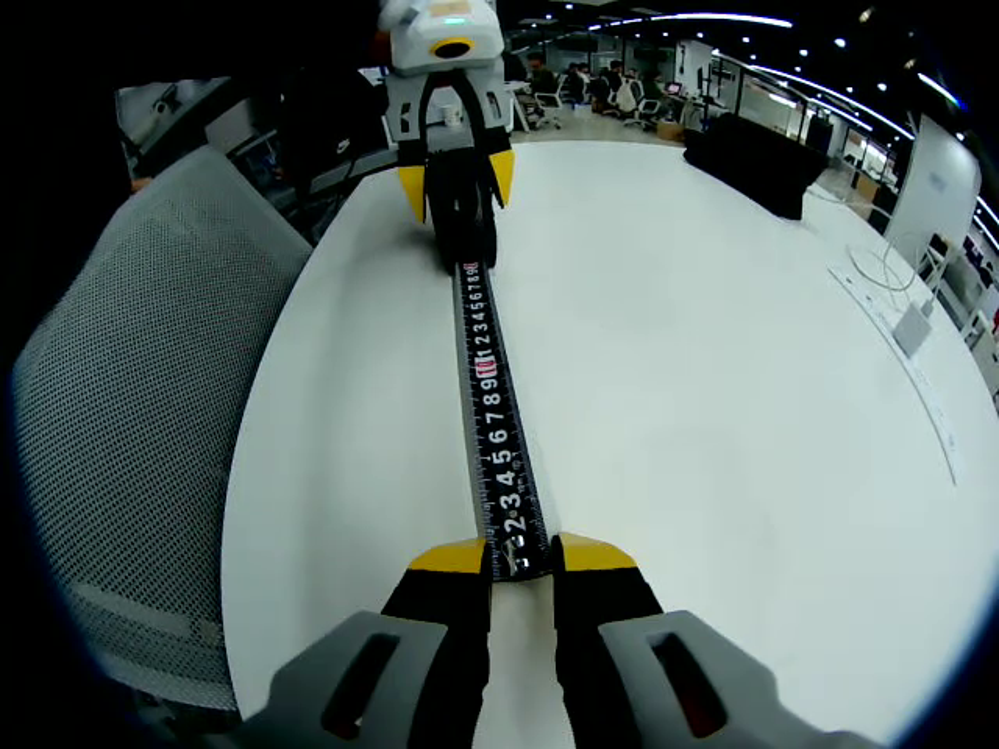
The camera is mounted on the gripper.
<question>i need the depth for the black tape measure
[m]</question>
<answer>approx. 0.124 meters</answer>
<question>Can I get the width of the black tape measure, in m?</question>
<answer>approx. 0.024 meters</answer>
